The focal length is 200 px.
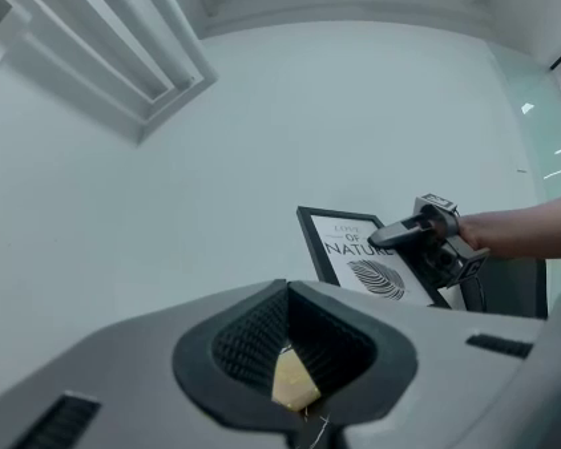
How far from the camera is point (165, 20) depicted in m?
0.569

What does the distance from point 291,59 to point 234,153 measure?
703 mm

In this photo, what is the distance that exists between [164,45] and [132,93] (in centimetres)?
41.6

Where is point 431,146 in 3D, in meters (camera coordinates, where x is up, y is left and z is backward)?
(0.358, -0.749, -0.792)

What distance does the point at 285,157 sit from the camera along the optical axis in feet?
3.009

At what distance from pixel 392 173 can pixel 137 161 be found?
57.92 inches

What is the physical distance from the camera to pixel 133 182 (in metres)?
1.077

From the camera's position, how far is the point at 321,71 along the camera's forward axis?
0.918 m

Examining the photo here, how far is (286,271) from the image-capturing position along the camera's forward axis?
34.63 inches

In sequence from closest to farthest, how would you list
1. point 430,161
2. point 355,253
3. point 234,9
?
point 355,253
point 430,161
point 234,9

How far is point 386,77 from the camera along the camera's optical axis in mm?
847

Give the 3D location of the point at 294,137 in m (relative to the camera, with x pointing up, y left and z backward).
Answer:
(0.425, -0.068, -0.916)

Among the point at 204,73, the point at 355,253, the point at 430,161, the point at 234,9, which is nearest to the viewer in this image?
the point at 355,253

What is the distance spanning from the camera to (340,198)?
2.820 ft

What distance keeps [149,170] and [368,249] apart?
4.121 ft

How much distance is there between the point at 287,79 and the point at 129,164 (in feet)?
3.715

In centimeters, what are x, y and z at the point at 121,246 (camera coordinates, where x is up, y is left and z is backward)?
(-16.5, 95.2, -105.1)

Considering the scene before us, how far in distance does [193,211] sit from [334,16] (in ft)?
6.214

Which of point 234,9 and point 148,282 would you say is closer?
point 148,282

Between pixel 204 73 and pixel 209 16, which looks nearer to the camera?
pixel 204 73

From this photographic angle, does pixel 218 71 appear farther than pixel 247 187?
Yes

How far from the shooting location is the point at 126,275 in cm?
102.8

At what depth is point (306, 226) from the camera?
284 millimetres
